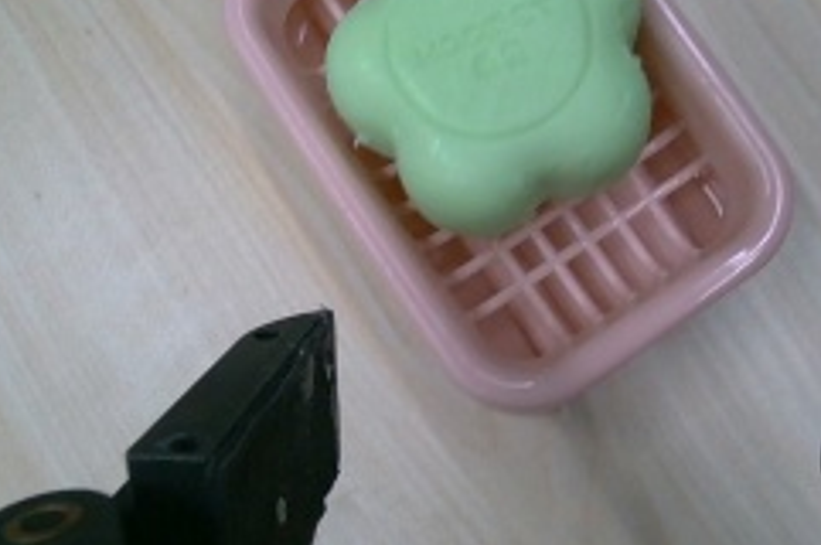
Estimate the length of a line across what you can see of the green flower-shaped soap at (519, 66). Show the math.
Actual span: about 5.9 cm
Endpoints: (328, 66), (638, 66)
Apparent span = 638 - 328 = 310 px
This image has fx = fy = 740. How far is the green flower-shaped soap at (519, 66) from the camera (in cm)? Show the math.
Depth = focal length * actual span / apparent span = 740 * 5.9 / 310 = 14.1 cm
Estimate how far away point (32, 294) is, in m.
0.187
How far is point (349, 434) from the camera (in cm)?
18.2
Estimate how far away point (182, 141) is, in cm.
19.1
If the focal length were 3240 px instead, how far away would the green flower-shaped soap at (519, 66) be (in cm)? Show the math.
Depth = focal length * actual span / apparent span = 3240 * 5.9 / 310 = 61.7 cm
